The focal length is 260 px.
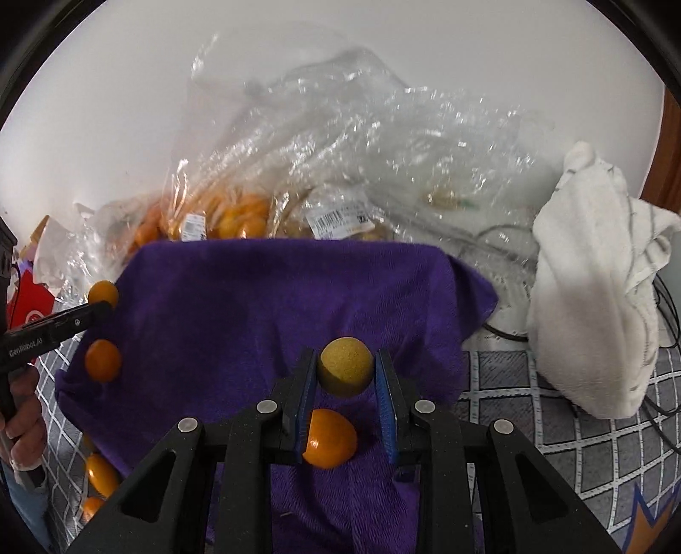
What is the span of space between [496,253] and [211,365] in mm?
255

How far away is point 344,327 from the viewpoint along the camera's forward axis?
0.593 feet

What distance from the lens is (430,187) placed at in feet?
0.763

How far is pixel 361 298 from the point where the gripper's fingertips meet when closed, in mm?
69

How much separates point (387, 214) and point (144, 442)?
0.270 m

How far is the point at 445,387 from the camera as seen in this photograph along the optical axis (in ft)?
0.384

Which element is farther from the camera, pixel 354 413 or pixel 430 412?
pixel 354 413

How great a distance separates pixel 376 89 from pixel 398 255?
172 millimetres

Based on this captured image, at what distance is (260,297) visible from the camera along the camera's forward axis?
0.209 m

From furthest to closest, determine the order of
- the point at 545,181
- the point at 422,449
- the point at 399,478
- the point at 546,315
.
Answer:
1. the point at 545,181
2. the point at 546,315
3. the point at 399,478
4. the point at 422,449

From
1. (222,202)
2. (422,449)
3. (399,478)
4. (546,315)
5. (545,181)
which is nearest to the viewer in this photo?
(422,449)

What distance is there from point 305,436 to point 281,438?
0.035ft

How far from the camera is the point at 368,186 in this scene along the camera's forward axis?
21.9 cm

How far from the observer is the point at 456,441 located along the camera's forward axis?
0.199 ft

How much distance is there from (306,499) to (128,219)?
0.409 meters

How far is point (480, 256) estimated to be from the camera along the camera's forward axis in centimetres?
20.8

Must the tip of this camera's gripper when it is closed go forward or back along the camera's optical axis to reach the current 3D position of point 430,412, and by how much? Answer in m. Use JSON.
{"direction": "back", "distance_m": 0.053}

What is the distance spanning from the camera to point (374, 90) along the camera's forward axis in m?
0.201

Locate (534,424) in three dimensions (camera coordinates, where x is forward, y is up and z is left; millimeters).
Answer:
(112, -81, -115)

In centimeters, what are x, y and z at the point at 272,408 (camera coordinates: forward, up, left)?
(7.7, -3.9, 2.4)

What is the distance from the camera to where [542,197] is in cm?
20.7

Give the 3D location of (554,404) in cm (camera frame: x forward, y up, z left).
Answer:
(11.8, -7.5, -13.7)

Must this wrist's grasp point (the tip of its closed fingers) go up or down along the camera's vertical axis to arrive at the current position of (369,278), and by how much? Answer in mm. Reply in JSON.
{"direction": "up", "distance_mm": 45}

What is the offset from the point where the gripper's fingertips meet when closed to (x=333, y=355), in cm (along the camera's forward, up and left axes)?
(-1.4, 0.8, 0.6)

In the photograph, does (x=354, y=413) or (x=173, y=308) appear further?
(x=173, y=308)

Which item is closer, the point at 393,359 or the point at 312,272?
the point at 393,359

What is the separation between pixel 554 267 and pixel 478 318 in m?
0.069
